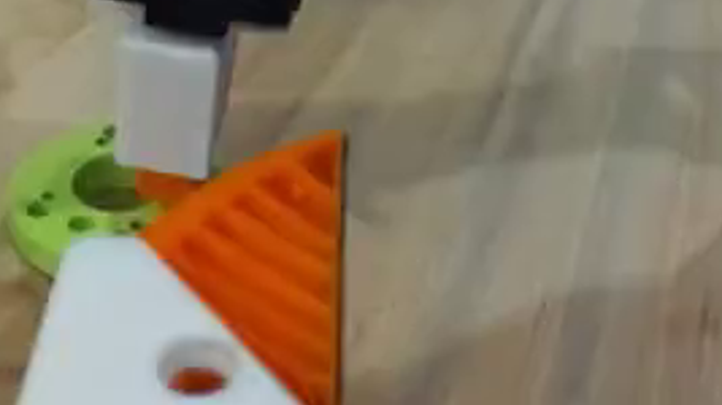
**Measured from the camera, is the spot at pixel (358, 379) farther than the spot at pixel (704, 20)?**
nope

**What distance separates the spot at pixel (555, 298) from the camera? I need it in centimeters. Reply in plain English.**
Close to 40.4 cm.

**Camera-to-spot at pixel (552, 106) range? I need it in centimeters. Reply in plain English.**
It's about 51.1 cm away.

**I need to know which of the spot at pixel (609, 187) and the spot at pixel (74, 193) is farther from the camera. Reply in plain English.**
The spot at pixel (609, 187) is further away.

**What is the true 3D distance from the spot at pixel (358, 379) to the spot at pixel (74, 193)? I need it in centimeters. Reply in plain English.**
Just about 14.0 cm.

